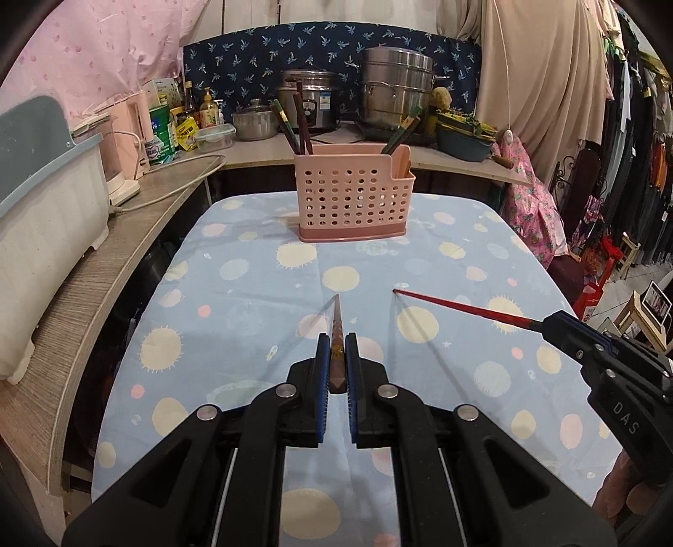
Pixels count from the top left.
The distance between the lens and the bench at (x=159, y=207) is 39 centimeters.
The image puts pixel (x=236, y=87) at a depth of 94 centimeters.
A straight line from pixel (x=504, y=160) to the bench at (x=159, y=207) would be 115 centimeters long.
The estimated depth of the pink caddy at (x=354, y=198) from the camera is 38 centimeters.
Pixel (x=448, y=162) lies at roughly 74 centimeters from the camera.
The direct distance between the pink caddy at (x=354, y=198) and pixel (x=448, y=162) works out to 55 centimeters.
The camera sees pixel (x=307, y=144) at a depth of 31 centimeters.
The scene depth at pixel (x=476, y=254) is 40 centimeters.
